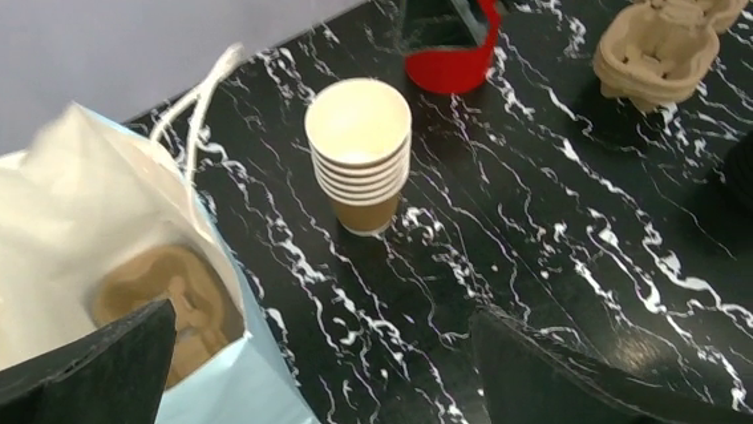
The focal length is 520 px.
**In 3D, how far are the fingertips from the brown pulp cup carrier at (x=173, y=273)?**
371 mm.

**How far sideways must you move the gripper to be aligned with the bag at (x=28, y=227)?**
213 mm to the left.

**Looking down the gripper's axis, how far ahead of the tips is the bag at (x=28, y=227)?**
166 mm.

